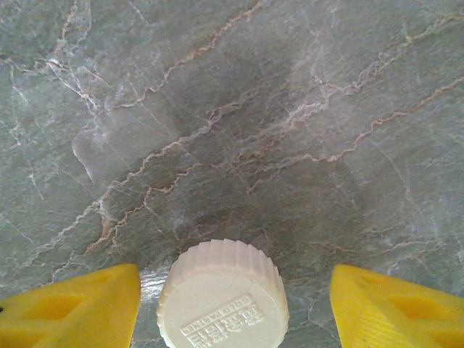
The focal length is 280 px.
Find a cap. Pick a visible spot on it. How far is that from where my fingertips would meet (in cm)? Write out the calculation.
Where the fingertips would meet: pixel (236, 278), depth ~ 9.3 cm
Cap: pixel (223, 297), depth ~ 8.4 cm
Ahead = object depth - fingertip depth = 8.4 - 9.3 = -0.9 cm
Right of the fingertips ~ -0.4 cm
Down from the fingertips ~ 0.2 cm
Total distance = sqrt(ahead**2 + right**2 + down**2) = sqrt((-0.9)**2 + (-0.4)**2 + 0.2**2) = 1.0 cm
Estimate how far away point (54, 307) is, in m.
0.071
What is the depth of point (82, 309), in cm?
6.3
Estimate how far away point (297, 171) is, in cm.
8.9
